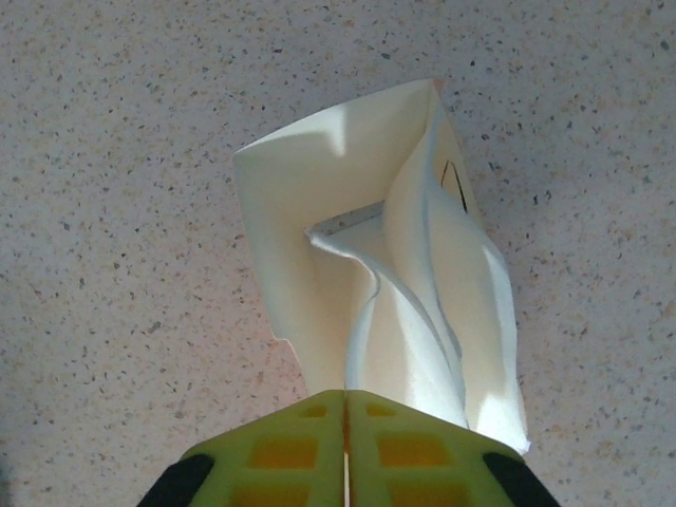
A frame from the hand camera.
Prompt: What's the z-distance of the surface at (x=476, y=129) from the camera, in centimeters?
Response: Approx. 20.4 cm.

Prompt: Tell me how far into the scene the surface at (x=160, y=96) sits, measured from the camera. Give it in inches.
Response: Approx. 8.7 in.

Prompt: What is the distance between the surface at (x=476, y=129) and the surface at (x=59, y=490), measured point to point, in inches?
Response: Approx. 10.6 in.

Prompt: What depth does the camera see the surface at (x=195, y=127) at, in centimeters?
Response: Approx. 21.8 cm.

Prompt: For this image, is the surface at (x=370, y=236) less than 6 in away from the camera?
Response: No.

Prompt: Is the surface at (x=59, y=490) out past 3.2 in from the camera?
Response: Yes.

